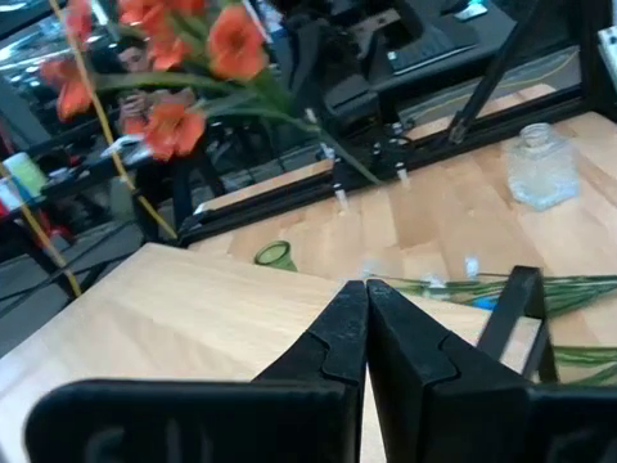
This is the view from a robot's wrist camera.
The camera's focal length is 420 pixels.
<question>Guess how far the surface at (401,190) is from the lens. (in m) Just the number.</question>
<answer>0.656</answer>
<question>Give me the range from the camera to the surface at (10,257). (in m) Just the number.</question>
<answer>3.914</answer>
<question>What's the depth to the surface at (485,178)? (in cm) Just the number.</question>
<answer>59.2</answer>
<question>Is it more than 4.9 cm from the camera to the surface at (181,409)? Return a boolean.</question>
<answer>false</answer>
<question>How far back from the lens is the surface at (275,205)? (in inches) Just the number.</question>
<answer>30.1</answer>
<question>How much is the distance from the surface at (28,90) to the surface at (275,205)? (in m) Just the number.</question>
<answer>3.520</answer>
